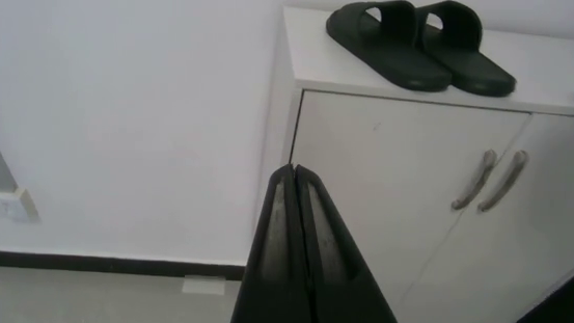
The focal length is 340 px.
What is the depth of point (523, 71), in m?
0.388
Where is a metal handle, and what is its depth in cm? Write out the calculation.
Location: (462, 202)
Endpoints: (458, 209), (494, 153)
Apparent size = sqrt((494 - 458)^2 + (209 - 153)^2) = 67 px
True size ≈ 7.6 cm
Depth = focal length * true size / apparent size = 340 * 7.6 / 67 = 38.6 cm
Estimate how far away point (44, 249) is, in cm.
81.2
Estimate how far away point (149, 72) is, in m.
0.542
